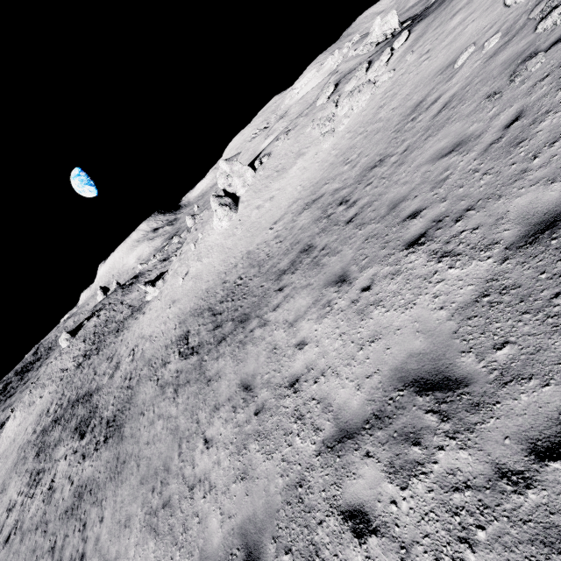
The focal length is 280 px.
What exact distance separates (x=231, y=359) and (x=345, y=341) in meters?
6.17

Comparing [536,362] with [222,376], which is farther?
[222,376]

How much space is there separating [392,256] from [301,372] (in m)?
3.40

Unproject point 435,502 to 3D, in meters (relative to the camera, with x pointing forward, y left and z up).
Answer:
(2.92, -1.61, -2.31)

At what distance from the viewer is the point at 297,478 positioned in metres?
4.98

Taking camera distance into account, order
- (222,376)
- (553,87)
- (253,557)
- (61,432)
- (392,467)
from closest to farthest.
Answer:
(392,467) → (253,557) → (553,87) → (222,376) → (61,432)

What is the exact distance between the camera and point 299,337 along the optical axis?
773cm

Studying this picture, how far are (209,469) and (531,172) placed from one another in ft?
30.9

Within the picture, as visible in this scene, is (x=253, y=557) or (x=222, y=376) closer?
(x=253, y=557)

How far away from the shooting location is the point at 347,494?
3900 mm

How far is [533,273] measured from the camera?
344 centimetres

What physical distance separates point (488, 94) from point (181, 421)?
13913mm

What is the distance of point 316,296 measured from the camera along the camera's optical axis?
8.18 metres

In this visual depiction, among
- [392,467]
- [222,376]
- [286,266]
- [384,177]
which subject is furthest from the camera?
[286,266]

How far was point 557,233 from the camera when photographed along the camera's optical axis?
3.48m

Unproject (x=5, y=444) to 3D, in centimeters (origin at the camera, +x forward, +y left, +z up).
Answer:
(4003, 3922, -2346)

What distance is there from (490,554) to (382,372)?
2.44 metres

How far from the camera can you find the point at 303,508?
4465 millimetres

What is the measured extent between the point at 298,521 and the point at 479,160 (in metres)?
7.31

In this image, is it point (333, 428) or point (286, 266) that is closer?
point (333, 428)

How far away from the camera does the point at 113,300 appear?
56.3 metres

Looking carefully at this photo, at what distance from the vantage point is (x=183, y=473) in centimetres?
836

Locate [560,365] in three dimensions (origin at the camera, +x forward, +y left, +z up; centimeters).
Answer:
(267, -266, -81)
